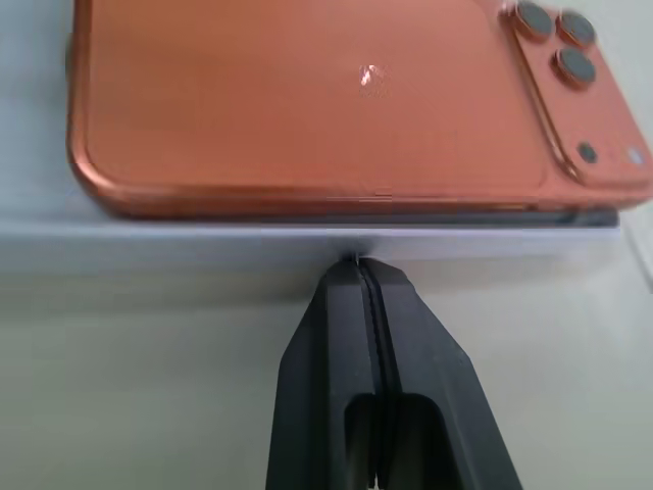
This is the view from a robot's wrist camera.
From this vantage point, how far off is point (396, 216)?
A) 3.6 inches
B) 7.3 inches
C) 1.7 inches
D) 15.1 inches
A)
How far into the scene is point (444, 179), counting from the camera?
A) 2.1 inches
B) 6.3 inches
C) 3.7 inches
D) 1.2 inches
C)
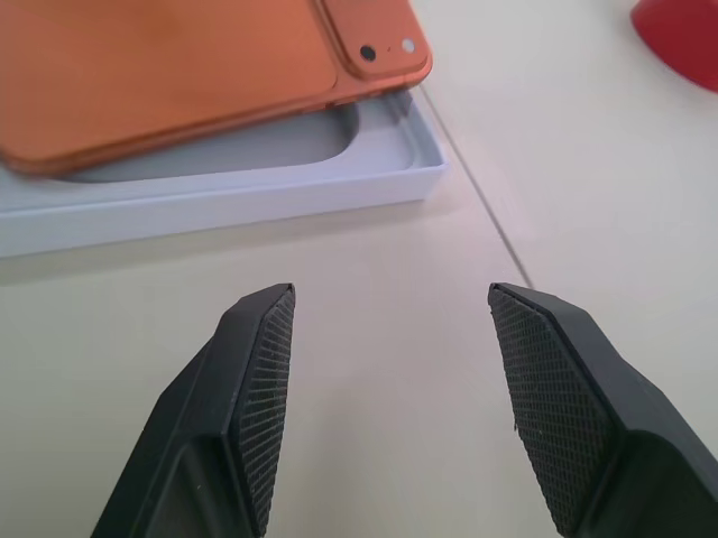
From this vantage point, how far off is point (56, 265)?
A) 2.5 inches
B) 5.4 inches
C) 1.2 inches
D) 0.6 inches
B)
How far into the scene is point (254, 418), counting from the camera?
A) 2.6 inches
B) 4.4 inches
A)
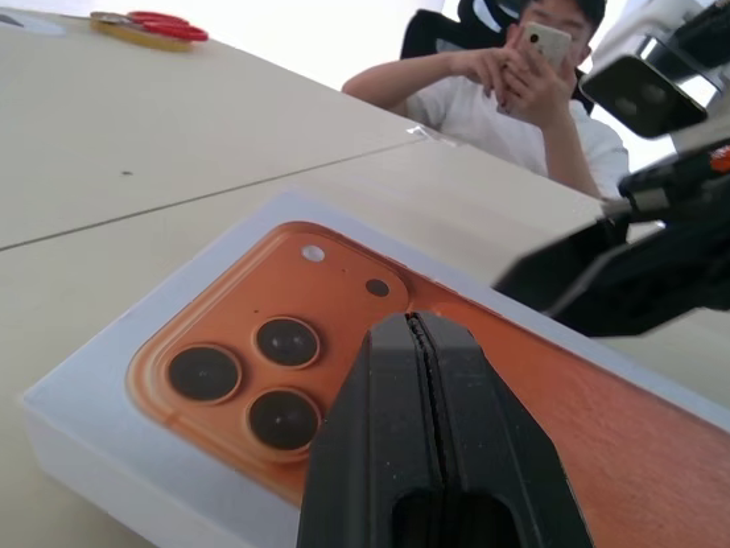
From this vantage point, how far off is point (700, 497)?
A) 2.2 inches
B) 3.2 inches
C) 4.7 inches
C)
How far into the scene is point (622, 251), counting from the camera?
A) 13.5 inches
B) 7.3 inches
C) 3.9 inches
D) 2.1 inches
B)
